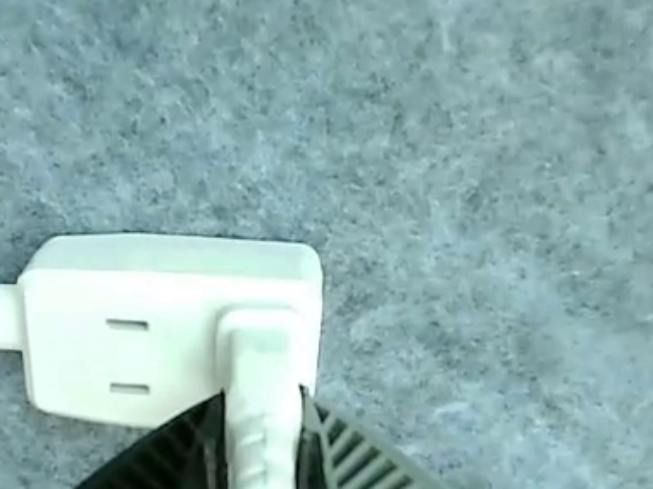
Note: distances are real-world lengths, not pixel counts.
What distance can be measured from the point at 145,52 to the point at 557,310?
7.3 cm

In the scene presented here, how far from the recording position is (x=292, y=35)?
109 mm

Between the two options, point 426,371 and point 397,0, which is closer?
point 397,0

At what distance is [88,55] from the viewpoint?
0.112 m

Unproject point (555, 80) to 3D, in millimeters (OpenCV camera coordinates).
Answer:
(31, -22, 111)

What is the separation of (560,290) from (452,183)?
0.080 ft

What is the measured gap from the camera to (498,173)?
0.115 meters

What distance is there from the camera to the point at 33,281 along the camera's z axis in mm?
118

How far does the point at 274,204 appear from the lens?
11.9 centimetres

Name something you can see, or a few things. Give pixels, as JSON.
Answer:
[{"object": "outlet socket", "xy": [136, 321]}, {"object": "white two-prong plug", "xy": [259, 396]}]

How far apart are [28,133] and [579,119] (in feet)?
0.262

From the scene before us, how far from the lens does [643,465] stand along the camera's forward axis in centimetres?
13.4

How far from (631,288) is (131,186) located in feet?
0.255

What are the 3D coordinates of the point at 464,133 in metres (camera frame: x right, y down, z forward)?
(0.019, -0.016, 0.114)

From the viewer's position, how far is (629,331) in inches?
4.89

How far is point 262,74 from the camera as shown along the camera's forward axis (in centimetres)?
11.2
